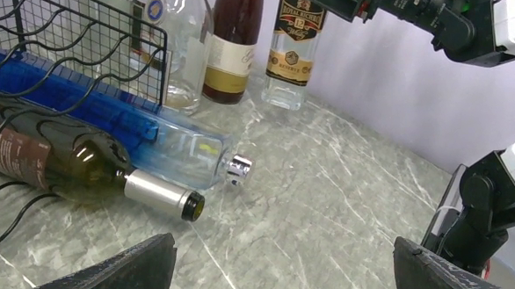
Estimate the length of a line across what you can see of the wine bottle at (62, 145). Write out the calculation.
Real span ≈ 7.0 cm
Endpoints: (46, 189), (73, 118)
Span in pixels = √((73 - 46)² + (189 - 118)²) = 76 px
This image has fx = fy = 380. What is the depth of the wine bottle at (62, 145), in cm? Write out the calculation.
Depth = focal length · real span / span in pixels = 380 · 7.0 / 76 = 35.0 cm
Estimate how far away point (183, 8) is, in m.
0.47
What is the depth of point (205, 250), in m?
0.39
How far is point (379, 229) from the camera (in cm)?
51.3
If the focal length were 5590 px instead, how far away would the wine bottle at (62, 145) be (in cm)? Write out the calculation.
Depth = focal length · real span / span in pixels = 5590 · 7.0 / 76 = 514.9 cm
